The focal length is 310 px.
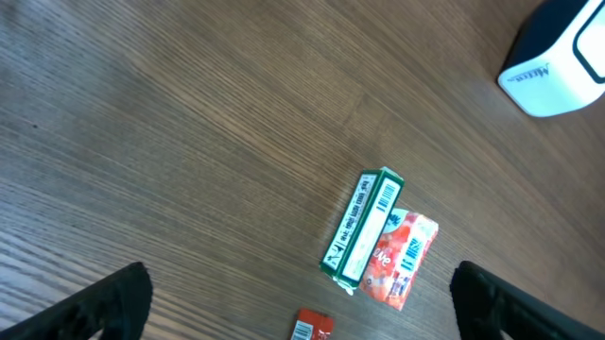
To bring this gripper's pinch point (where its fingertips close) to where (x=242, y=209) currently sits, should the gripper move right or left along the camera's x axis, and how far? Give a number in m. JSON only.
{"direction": "left", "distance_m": 0.046}

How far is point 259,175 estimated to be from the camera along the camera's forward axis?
242 millimetres

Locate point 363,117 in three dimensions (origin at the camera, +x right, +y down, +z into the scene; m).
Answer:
(0.054, -0.048, 0.278)

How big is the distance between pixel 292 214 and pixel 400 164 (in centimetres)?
11.8

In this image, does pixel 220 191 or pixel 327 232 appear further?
pixel 327 232

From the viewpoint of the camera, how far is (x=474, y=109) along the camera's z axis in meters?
0.332

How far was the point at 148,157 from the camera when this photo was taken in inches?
8.31

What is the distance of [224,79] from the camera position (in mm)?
230

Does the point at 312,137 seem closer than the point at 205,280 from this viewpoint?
No

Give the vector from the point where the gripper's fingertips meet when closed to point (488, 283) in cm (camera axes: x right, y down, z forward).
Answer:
(4.8, -0.5, -1.7)

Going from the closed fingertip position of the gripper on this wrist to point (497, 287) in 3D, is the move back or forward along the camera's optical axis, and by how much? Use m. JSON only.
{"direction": "back", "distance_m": 0.020}

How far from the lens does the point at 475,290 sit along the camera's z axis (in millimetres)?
83

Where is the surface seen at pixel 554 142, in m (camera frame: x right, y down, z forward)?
(0.323, -0.037, 0.390)

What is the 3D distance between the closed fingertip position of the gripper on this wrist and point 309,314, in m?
0.185

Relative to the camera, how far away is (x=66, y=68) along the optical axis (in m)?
0.192

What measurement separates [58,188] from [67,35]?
0.318 ft

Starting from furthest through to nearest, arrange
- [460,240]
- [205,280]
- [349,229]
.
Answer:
[460,240] → [349,229] → [205,280]

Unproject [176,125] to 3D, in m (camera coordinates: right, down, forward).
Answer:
(-0.090, -0.033, 0.217)

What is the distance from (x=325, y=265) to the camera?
25.3cm

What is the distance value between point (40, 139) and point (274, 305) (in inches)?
7.85

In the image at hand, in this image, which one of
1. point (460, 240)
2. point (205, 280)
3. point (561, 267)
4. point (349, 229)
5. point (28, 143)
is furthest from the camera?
point (561, 267)

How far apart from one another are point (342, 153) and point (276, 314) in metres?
0.146

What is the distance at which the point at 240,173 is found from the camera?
0.236m

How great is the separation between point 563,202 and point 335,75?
36.7 cm

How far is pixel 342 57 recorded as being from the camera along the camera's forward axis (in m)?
0.269

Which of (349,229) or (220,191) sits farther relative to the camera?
(349,229)

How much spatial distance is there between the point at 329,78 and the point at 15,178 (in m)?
0.228
